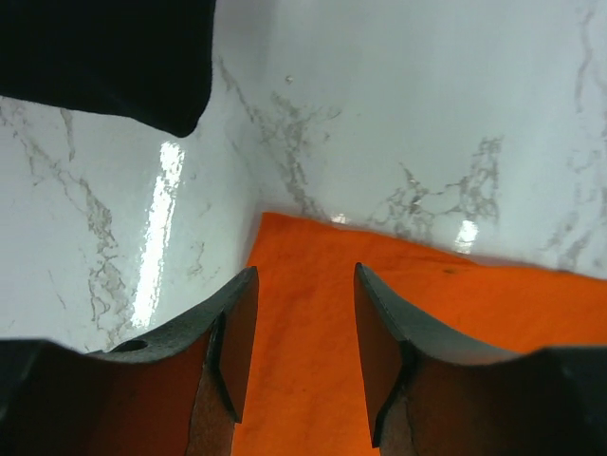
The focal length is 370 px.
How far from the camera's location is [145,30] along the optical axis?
82 millimetres

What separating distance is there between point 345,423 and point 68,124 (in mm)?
220

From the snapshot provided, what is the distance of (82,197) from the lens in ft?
0.555

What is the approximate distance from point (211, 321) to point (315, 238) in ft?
0.350

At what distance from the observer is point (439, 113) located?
0.184m

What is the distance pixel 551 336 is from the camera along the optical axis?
23.6 cm

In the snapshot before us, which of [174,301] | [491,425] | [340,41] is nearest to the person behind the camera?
[491,425]

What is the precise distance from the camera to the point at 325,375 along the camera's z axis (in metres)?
0.216

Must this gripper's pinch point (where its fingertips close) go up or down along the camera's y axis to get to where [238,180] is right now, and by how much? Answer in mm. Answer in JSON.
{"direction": "up", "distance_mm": 42}

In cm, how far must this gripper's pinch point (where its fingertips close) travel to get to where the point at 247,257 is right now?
5.1

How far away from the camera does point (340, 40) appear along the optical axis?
0.167 metres

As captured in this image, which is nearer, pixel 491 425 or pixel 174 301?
pixel 491 425

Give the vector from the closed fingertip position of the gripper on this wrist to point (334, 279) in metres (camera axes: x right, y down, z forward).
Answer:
(0.015, 0.008, 0.050)

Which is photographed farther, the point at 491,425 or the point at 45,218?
the point at 45,218

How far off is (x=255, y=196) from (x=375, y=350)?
0.339ft

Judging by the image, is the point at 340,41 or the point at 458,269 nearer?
the point at 340,41

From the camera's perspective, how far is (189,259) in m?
0.186

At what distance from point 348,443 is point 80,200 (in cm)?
20.8

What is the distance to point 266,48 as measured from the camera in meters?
0.164

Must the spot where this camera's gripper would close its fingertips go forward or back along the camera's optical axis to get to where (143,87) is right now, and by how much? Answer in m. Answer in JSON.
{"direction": "back", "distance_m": 0.062}

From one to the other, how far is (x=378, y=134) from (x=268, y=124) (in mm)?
54

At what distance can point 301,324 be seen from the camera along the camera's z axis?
8.02 inches

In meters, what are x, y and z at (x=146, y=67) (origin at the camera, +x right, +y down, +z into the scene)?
(-0.038, -0.037, 0.085)

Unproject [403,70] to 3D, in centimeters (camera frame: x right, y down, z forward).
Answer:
(4.5, -7.5, 17.5)

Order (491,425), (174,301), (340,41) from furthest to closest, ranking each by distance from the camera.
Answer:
1. (174,301)
2. (340,41)
3. (491,425)

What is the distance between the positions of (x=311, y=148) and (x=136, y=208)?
8.8cm

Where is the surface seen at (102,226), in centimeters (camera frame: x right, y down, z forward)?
(-9.7, -0.1, 17.4)
